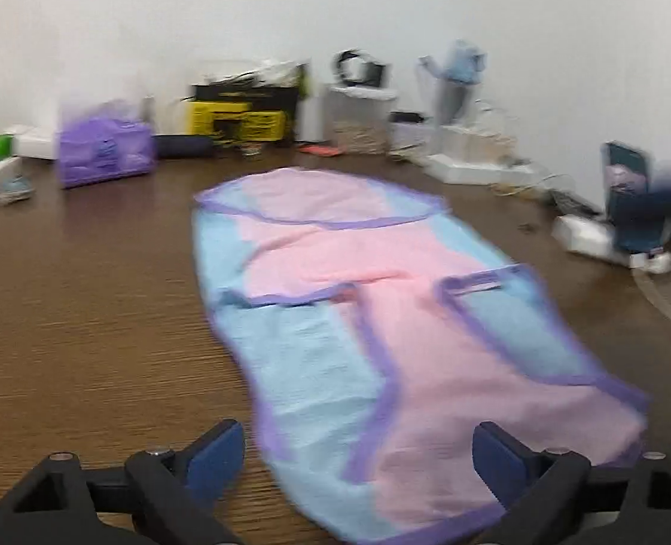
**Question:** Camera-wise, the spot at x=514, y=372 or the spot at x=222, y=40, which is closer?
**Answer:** the spot at x=514, y=372

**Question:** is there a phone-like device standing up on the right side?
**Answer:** yes, there is

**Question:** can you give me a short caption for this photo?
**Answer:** a pink and blue cloth with purple trim lies on a wooden table in front of a robot gripper.

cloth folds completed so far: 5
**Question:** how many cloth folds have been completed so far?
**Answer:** 5 cloth folds have been completed so far.

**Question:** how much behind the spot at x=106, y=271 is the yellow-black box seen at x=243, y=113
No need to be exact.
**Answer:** 37cm

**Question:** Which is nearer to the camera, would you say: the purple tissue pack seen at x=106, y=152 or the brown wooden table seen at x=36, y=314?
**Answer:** the brown wooden table

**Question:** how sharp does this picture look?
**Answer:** it's fairly soft and blurry, especially toward the background.

